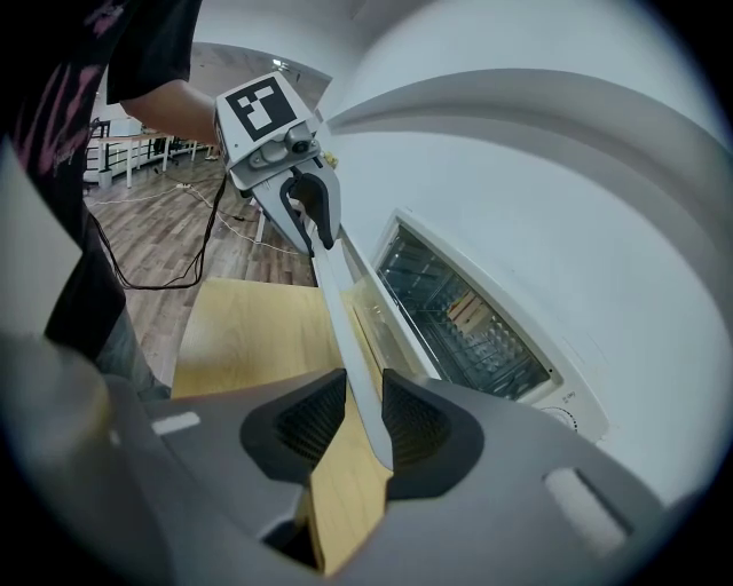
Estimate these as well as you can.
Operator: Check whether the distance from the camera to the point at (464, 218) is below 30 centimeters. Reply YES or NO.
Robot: NO.
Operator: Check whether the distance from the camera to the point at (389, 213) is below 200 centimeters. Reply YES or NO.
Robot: YES.
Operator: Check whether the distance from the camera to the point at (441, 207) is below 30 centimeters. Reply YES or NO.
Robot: NO.
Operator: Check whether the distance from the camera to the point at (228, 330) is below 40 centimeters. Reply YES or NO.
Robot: YES.
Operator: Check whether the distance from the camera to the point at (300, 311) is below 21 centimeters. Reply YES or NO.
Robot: NO.
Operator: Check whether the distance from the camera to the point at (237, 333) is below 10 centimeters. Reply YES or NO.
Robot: NO.
